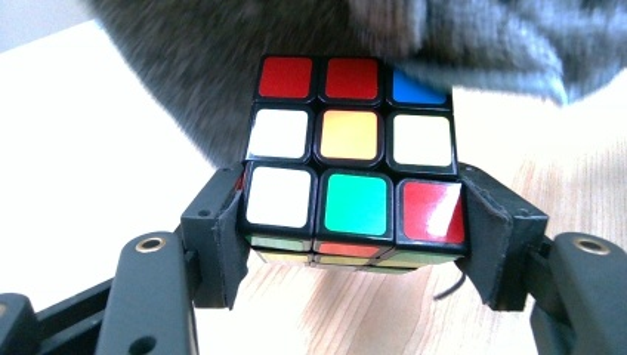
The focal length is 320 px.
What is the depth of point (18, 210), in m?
0.210
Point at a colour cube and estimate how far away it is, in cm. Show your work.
Position in the image: (354, 203)
Edges: (245, 154), (456, 171)
Apparent size = √((456 − 245)² + (171 − 154)²) = 212 px
True size ≈ 5.8 cm
Distance from the camera = focal length × true size ÷ apparent size = 320 × 5.8 ÷ 212 = 8.8 cm
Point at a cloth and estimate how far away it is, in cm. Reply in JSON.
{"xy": [540, 48], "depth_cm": 8.1}
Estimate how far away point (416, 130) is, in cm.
9.0
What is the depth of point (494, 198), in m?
0.076
